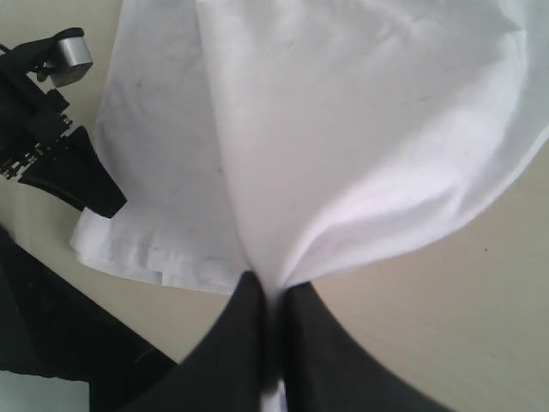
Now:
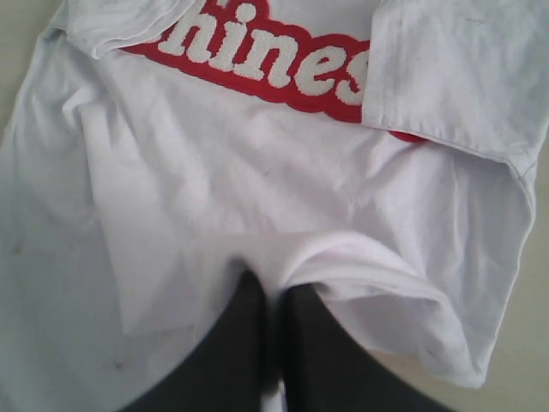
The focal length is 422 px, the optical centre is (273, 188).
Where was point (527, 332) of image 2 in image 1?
out of view
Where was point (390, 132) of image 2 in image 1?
out of view
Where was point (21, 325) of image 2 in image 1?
[150, 139]
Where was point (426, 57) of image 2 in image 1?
out of view
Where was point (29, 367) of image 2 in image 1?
[158, 170]
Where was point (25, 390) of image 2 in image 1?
[155, 187]
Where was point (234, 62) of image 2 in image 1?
out of view
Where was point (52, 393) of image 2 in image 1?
[178, 187]
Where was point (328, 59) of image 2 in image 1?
out of view
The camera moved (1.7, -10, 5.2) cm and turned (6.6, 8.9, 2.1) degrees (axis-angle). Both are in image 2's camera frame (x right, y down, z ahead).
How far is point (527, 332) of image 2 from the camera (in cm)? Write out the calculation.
In image 1: out of view, so can't triangulate
Depth by eye ≈ 24.3 cm
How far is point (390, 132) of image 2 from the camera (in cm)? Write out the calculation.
In image 1: out of view, so can't triangulate
Depth by eye ≈ 28.2 cm
